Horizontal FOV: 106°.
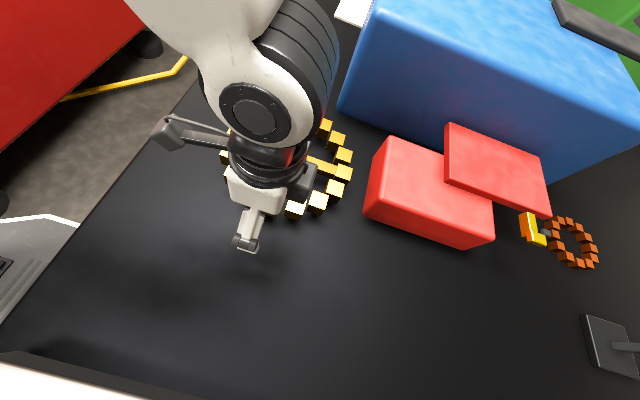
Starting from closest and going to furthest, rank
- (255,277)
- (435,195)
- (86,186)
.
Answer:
(255,277) < (435,195) < (86,186)

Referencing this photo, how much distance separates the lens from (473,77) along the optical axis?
1.361ft

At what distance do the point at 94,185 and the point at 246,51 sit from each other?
141.4 centimetres

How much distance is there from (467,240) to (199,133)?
1.477 ft

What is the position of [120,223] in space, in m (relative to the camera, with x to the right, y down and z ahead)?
(-0.297, 0.035, 0.360)

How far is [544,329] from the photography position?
1.473ft

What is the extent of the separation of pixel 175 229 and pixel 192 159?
0.427 ft

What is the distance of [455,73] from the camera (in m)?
0.417

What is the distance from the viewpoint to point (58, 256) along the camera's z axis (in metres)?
0.326

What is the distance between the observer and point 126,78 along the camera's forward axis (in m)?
1.386

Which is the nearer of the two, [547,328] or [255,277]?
[255,277]

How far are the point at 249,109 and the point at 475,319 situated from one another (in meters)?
0.503

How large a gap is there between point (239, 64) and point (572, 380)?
0.679 m

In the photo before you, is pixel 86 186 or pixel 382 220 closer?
pixel 382 220

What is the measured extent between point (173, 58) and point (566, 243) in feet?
6.691

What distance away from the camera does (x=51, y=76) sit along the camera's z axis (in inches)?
38.15

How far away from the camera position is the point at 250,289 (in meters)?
0.363

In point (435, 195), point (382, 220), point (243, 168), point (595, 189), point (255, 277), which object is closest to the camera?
point (243, 168)

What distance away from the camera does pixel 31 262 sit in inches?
28.85

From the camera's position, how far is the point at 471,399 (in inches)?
14.56

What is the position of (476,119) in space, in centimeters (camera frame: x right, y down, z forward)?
(31.0, -16.0, 48.0)

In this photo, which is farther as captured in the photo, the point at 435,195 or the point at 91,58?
the point at 91,58

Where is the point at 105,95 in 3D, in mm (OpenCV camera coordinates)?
(-1161, -566, 1310)
